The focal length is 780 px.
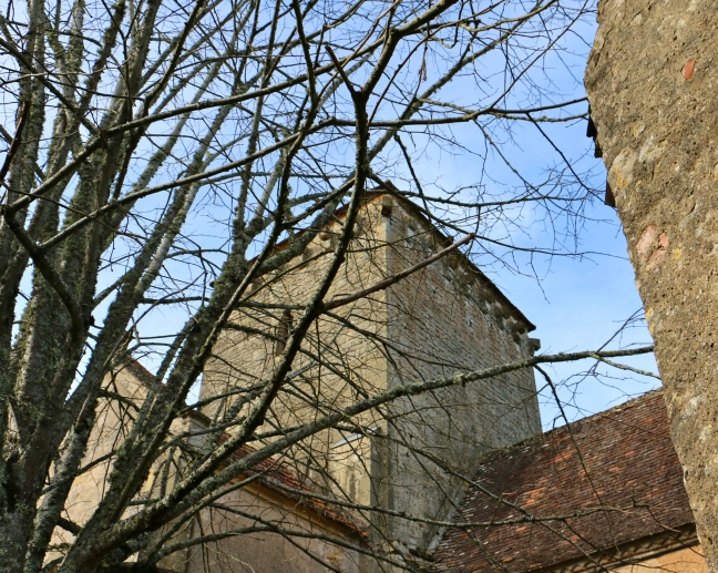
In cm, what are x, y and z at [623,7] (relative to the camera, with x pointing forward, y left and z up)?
(316, -106, 112)

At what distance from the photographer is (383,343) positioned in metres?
5.32

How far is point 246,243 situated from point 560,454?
6389mm

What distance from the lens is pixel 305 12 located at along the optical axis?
5.10 m

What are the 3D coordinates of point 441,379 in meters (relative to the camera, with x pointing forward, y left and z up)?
(4.48, -0.47, -0.53)

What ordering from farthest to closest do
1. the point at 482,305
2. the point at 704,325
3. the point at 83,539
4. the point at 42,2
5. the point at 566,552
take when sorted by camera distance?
1. the point at 482,305
2. the point at 566,552
3. the point at 42,2
4. the point at 83,539
5. the point at 704,325

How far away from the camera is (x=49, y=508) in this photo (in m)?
4.48

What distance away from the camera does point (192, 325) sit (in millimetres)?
5185

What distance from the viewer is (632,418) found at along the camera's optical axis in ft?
32.3

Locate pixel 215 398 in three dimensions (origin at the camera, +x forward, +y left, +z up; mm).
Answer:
(5620, 1042, -812)

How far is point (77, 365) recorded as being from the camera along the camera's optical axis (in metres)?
4.60

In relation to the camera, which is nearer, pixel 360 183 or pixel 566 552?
pixel 360 183

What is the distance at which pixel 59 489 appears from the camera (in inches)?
178

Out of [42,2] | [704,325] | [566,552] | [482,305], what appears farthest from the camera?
[482,305]

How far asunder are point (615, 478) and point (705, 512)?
6861mm

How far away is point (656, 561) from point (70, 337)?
18.2ft

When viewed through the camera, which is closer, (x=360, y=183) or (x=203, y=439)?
(x=360, y=183)

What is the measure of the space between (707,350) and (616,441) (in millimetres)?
7745

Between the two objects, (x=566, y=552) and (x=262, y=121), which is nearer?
(x=262, y=121)

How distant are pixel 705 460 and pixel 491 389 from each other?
1081 cm

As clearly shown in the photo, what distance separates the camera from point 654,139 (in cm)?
274

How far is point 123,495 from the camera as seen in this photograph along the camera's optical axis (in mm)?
4229

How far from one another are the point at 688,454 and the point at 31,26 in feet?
14.6
